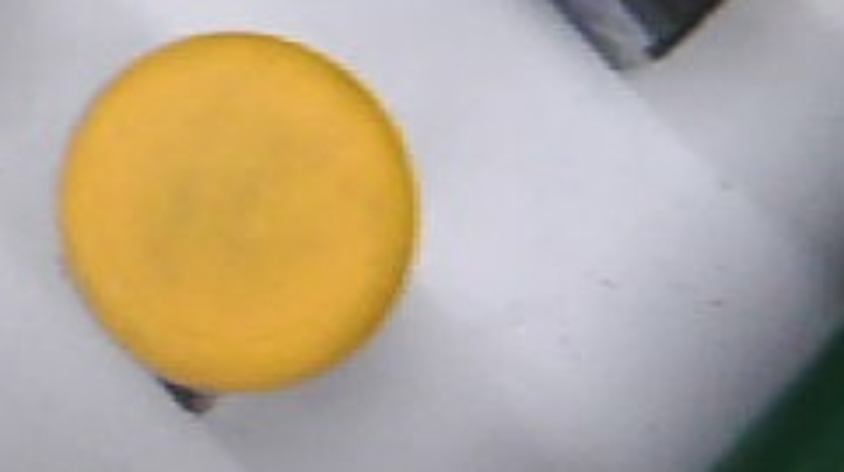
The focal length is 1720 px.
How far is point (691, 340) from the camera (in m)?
0.261
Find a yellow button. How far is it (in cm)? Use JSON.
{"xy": [239, 208], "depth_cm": 18.0}
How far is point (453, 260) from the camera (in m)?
0.258
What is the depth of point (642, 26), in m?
0.243
